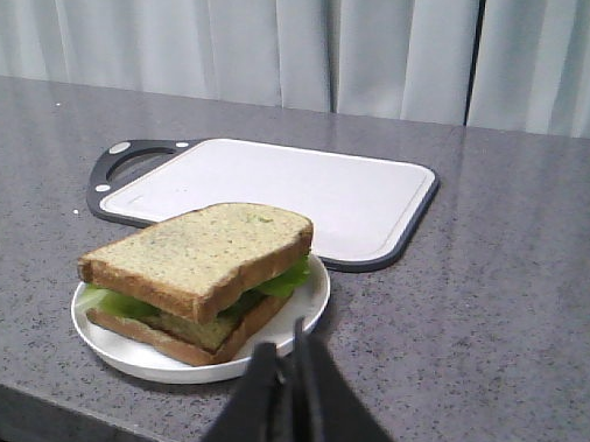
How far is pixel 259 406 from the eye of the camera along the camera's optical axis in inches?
3.40

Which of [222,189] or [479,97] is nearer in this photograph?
[222,189]

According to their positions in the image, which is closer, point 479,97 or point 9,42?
point 479,97

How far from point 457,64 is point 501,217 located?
0.306 meters

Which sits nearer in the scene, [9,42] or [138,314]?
[138,314]

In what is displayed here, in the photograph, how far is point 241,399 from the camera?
0.089m

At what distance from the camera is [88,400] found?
0.344 m

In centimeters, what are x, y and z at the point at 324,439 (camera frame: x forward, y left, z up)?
(7.8, -0.4, -2.9)

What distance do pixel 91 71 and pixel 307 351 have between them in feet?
3.405

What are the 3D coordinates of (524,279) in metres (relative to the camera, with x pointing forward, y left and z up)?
(0.460, -0.181, -0.046)

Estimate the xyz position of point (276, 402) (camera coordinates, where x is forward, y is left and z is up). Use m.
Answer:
(0.089, 0.003, -0.028)

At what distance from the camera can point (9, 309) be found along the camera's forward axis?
1.408ft

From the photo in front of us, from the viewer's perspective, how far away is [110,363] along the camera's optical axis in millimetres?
358

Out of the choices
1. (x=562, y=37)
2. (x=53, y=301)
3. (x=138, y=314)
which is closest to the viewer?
(x=138, y=314)

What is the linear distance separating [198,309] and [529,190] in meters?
0.431

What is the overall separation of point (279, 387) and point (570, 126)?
0.782 meters

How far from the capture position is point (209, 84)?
0.945 meters

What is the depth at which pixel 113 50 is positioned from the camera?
0.995 m

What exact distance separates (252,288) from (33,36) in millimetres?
896

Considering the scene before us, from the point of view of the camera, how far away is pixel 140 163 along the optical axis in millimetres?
687

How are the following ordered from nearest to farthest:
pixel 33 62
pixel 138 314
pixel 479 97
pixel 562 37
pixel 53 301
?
pixel 138 314 → pixel 53 301 → pixel 562 37 → pixel 479 97 → pixel 33 62

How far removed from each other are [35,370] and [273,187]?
1.025 feet

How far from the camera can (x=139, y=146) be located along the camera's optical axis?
2.298 ft
